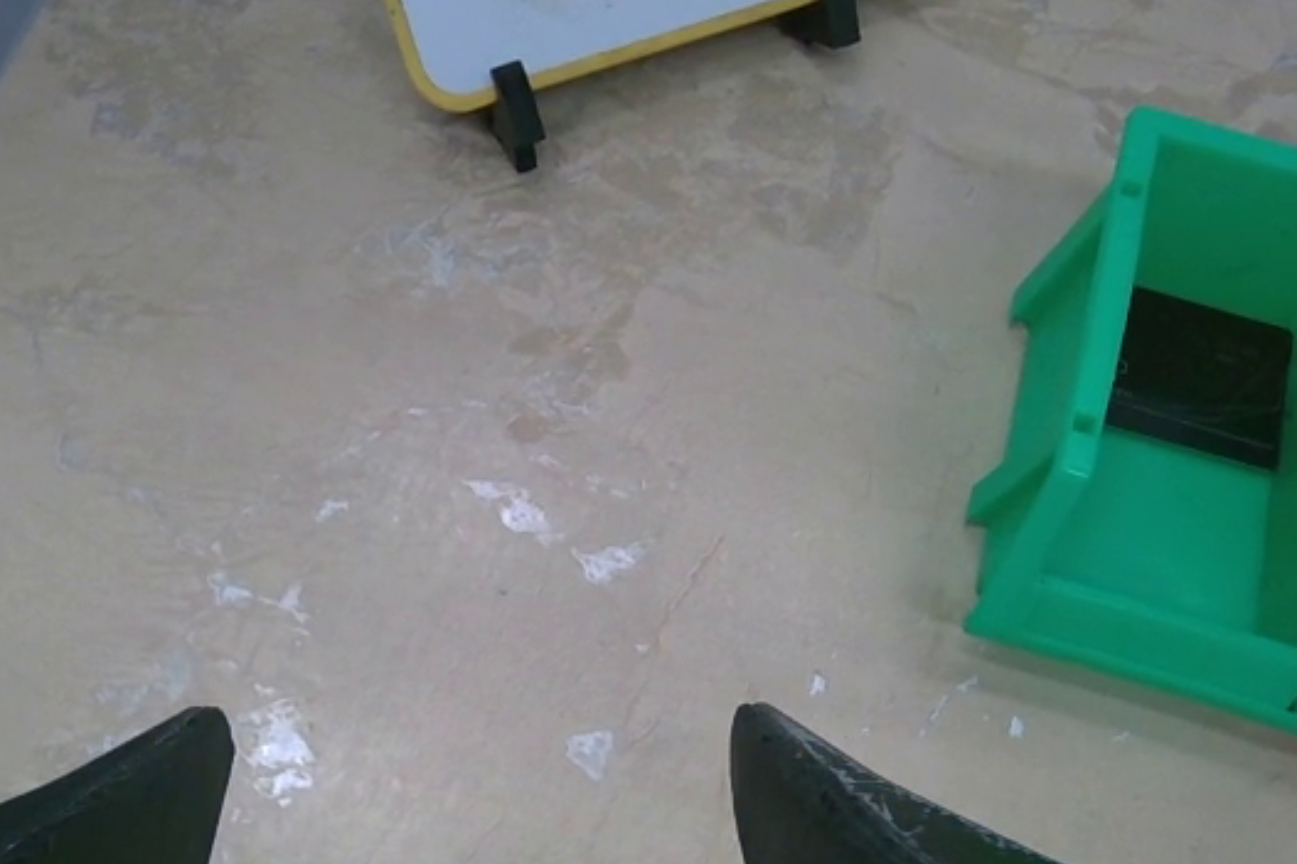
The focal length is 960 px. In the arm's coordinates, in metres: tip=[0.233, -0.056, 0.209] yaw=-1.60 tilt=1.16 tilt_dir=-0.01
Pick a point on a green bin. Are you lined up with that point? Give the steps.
Green bin: at (1138, 510)
Spot straight below the gripper: (511, 821)
Error right in the image ≈ 0.237 m
Error up in the image ≈ 0.113 m
Image right, in the arm's axes = (cos(yaw), sin(yaw)) = (cos(-1.60), sin(-1.60)) = (-0.029, -1.000)
Image up, in the arm's axes = (-sin(yaw), cos(yaw)) = (1.000, -0.029)
Move = error right × image right + error up × image up = 0.237 × (-0.029, -1.000) + 0.113 × (1.000, -0.029) = (0.106, -0.240) m
New position = tip + move = (0.233, -0.056) + (0.106, -0.240) = (0.339, -0.296) m
Length of the move = √(0.106² + (-0.240)²) = 0.262 m
Lined up (within 0.02 m)? 0.262 ≥ 0.02, so no
